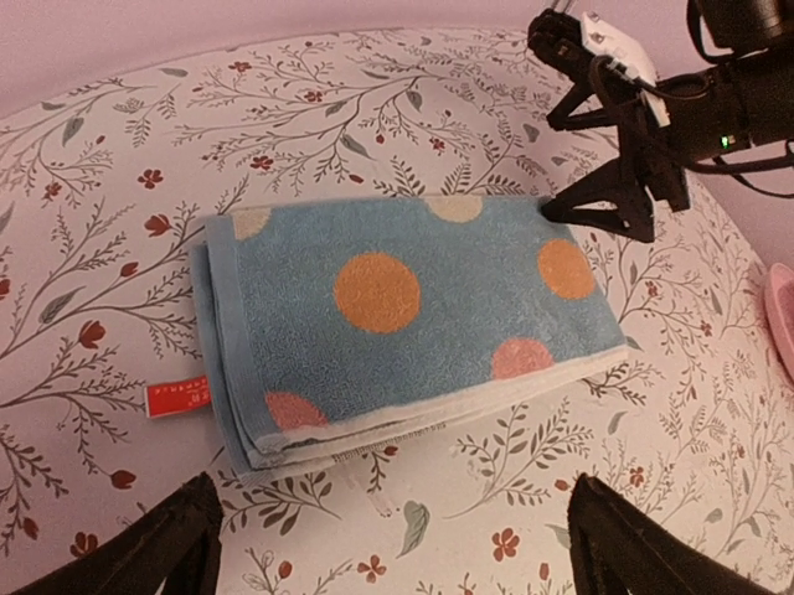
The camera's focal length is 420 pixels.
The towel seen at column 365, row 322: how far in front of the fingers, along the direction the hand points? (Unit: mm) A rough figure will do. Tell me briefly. Still 118 millimeters.
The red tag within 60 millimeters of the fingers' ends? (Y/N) N
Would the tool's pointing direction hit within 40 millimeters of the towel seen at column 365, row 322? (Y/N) Y
